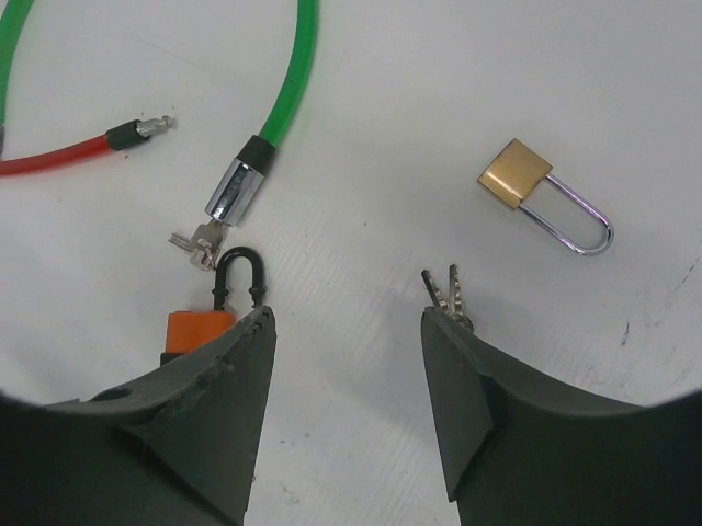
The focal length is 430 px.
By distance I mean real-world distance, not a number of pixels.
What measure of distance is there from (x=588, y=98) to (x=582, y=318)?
0.119 metres

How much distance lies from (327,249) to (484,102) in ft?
0.412

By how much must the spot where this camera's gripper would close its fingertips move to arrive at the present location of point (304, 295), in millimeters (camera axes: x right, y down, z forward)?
(-29, 1, 116)

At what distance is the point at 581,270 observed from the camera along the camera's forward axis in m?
0.223

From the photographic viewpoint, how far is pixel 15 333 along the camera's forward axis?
33.3 cm

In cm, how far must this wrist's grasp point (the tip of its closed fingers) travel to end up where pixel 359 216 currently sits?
12.1

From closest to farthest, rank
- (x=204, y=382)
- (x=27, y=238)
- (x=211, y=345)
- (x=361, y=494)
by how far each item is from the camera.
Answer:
(x=204, y=382) < (x=211, y=345) < (x=361, y=494) < (x=27, y=238)

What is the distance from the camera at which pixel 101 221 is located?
31.8 cm

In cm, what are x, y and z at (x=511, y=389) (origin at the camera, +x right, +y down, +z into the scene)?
(2.9, 2.3, 7.8)

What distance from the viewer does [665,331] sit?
0.209 m

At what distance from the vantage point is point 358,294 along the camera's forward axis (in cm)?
25.6

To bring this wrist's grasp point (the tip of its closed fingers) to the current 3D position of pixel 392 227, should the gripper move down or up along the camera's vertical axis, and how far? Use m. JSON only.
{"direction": "up", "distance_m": 0.041}

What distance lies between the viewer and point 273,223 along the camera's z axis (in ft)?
0.907

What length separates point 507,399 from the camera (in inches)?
2.82

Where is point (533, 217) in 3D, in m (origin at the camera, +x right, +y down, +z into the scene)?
(0.098, -0.026, 0.230)

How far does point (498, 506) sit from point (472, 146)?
0.675 feet

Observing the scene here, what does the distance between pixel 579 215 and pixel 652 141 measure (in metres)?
0.051

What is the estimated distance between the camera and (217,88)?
29.9 centimetres

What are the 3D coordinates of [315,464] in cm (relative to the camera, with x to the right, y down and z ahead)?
(-2.2, 11.8, 25.4)

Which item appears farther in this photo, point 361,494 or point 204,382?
point 361,494

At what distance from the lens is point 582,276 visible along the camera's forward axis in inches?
8.74

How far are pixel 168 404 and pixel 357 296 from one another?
7.54 inches

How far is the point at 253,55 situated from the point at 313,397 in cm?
23.2

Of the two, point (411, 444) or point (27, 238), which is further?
point (27, 238)

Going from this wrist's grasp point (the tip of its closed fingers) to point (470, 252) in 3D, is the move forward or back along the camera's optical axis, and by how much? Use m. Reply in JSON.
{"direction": "forward", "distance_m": 0.090}

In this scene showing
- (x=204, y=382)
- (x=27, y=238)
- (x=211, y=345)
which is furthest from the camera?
(x=27, y=238)
